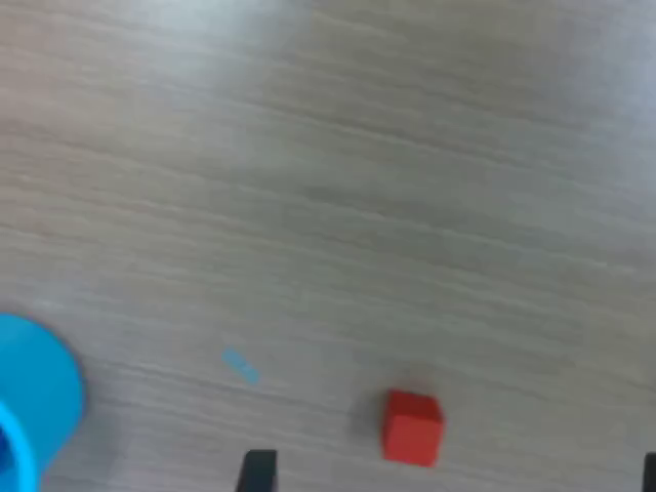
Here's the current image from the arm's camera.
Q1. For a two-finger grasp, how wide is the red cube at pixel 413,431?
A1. ~0.028m

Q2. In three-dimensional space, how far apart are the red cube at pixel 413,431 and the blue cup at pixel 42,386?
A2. ~0.171m

